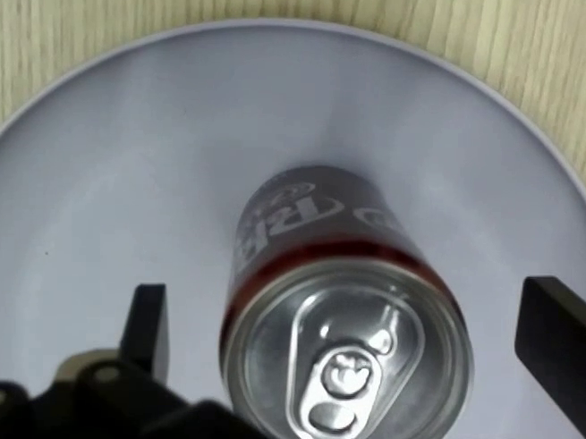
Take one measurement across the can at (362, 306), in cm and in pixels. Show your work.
Real size ≈ 5.0 cm
Edge pixels: (224, 317), (454, 299)
Size in pixels = √((454 − 224)² + (317 − 299)²) = 231 px
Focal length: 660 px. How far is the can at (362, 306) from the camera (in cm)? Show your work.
Depth = focal length × real size ÷ size in pixels = 660 × 5.0 ÷ 231 = 14.3 cm
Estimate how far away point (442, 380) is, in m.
0.145
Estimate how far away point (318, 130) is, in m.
0.232
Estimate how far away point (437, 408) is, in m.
0.147
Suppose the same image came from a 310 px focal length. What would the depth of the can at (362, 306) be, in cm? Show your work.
Depth = focal length × real size ÷ size in pixels = 310 × 5.0 ÷ 231 = 6.7 cm
